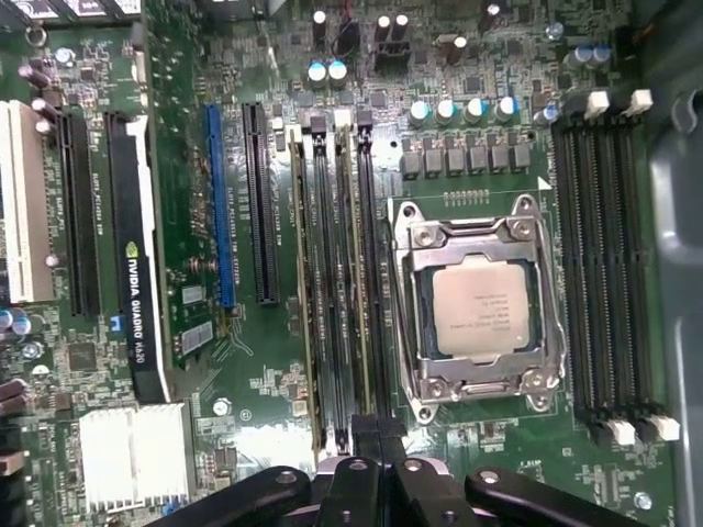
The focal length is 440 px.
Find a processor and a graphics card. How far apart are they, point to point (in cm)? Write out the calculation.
Processor: at (480, 311), depth ≈ 19.8 cm
Graphics card: at (137, 264), depth ≈ 13.0 cm
Gap across the image ≈ 12.5 cm
Depth gap = 19.8 − 13.0 = 6.8 cm
Total distance = √(gap across the image² + depth gap²) = √(12.5² + 6.8²) = 14.2 cm
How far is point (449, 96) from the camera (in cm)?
20.6
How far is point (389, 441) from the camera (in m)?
0.141
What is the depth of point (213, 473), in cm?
20.0
